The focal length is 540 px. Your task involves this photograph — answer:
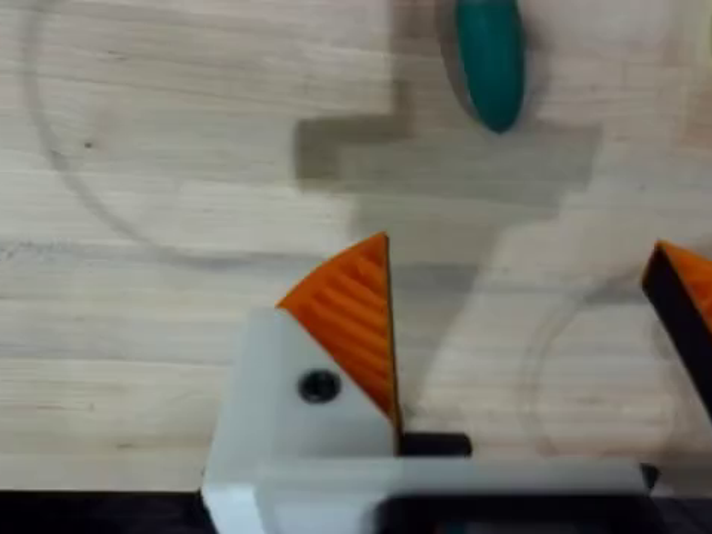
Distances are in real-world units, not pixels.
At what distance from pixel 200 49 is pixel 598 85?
237 mm

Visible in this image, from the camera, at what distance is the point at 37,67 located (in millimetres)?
317

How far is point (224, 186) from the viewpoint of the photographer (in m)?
0.338

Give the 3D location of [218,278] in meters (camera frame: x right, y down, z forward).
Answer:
(-0.088, 0.007, 0.355)

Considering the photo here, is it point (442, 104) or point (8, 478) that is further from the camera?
point (8, 478)

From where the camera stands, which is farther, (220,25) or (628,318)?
(628,318)

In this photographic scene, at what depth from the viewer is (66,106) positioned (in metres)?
0.323

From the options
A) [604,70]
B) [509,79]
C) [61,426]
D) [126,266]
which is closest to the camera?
[509,79]

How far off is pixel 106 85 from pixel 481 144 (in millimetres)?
223

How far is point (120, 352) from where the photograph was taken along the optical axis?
0.368 meters

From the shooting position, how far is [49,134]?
327 millimetres

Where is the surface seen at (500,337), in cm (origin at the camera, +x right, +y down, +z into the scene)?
(10.1, 4.9, 37.1)

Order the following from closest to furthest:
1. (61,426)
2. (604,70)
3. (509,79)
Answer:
(509,79) < (604,70) < (61,426)

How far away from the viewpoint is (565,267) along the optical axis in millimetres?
356

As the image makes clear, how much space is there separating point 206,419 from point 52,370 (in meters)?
0.105

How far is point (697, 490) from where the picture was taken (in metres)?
0.412

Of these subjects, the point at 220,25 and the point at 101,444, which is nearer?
the point at 220,25

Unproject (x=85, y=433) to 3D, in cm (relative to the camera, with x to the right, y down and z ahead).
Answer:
(-18.8, 11.6, 38.7)

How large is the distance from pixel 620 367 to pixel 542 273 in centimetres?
9.7

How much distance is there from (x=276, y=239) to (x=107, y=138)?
0.372 feet

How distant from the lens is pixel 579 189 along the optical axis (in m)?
0.341

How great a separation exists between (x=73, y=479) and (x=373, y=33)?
1.202 ft

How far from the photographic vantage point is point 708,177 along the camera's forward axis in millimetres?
340
